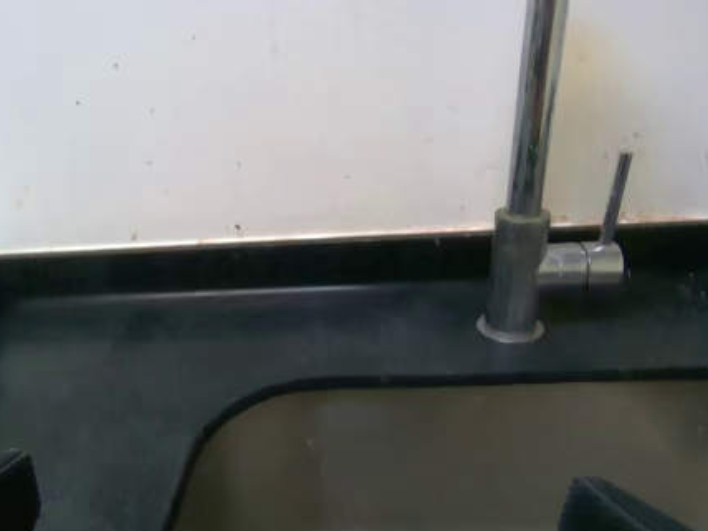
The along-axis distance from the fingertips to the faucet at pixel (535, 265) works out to 28.4 cm.
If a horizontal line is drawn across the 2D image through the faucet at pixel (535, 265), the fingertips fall below it.
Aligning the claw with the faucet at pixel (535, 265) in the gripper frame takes 16.2 cm right and 8.2 cm down.
